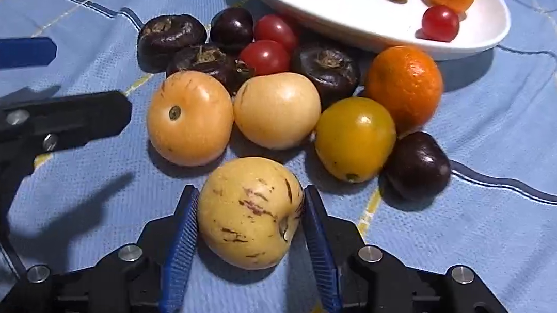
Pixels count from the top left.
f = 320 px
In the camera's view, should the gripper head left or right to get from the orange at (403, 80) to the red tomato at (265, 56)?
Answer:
left
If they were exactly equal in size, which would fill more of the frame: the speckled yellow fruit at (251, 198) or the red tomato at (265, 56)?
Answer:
the speckled yellow fruit
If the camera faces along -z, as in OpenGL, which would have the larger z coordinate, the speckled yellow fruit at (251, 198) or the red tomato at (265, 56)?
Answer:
the speckled yellow fruit
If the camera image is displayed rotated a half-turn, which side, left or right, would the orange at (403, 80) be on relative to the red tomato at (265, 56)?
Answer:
left
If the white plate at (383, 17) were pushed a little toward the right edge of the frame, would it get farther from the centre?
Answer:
yes
